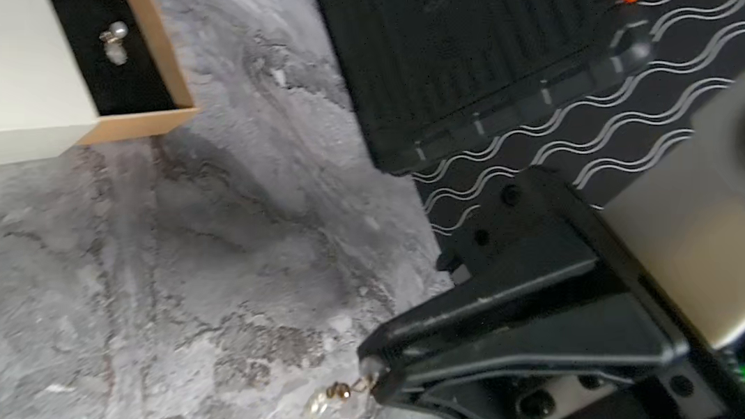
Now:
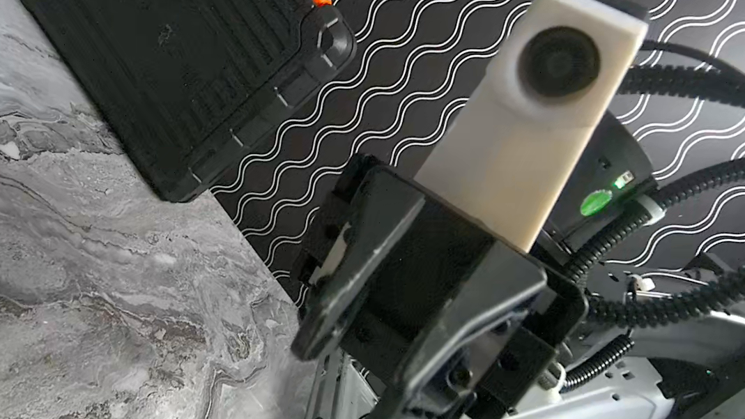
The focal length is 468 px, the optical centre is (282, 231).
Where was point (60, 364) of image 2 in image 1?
[294, 281]
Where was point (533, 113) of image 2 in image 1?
moved
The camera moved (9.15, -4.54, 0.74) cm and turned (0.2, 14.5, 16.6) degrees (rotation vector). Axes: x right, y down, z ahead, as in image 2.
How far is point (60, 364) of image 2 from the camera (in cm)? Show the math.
Match in image 1: (294, 281)
Lens distortion: small
Corrected for the turn = (294, 281) rotated by (-0.2, -14.5, -16.6) degrees = (190, 295)
Shift in x = 190 - 60 = 130 px
Pixels from centre = 190 - 282 = -92 px
Depth = (focal length · move right - pixels from centre · move ahead) / shift = (468 · 9.15 - (-92) · 0.74) / 130 = (4282.2 - (-68.08)) / 130 = 4350.28 / 130 = 33.5 cm
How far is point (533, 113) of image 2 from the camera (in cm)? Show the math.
Match in image 1: it moved, so can't triangulate
Estimated depth ≈ 18.0 cm
